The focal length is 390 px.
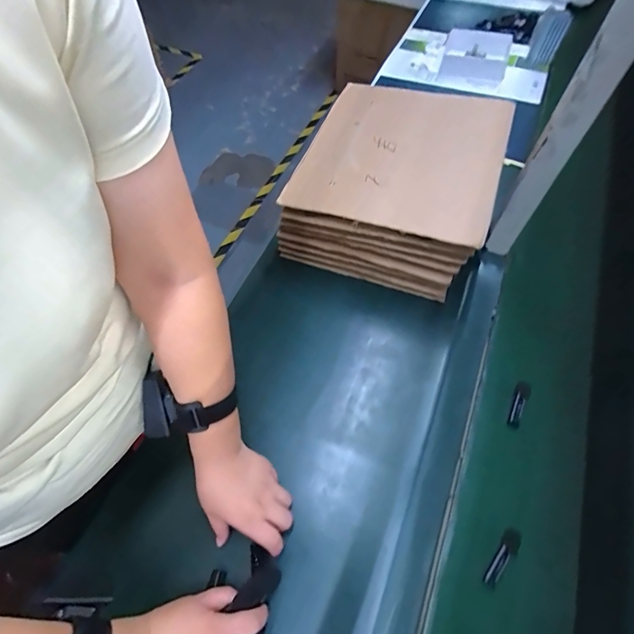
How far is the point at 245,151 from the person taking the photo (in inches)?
80.25

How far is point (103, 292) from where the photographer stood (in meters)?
0.26

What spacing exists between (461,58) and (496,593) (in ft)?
3.69

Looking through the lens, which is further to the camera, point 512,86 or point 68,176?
point 512,86

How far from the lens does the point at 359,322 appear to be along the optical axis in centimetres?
66.5

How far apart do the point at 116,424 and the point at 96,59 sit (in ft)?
1.09

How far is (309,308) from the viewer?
675mm

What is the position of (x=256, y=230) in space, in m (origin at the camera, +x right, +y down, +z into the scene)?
(-0.271, -0.386, 1.759)

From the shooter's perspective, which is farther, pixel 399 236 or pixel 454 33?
pixel 454 33

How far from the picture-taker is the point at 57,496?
38.6 centimetres

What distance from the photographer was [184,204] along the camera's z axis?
320mm

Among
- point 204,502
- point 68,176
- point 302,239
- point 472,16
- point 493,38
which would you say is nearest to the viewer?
point 68,176

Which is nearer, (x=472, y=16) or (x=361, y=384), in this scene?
(x=361, y=384)

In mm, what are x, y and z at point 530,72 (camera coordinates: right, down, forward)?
(528, -605, 974)

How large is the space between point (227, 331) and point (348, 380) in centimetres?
24.7

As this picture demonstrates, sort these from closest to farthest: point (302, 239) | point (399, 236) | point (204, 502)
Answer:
1. point (204, 502)
2. point (399, 236)
3. point (302, 239)

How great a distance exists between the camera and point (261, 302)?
68.7 cm

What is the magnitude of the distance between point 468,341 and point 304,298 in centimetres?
27.5

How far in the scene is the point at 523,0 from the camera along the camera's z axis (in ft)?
3.83

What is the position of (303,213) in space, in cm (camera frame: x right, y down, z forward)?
(-2.1, -15.9, 60.1)

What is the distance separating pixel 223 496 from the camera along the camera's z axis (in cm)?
42.9

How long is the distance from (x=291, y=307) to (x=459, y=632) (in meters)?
0.58

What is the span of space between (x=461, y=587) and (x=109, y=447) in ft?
1.93
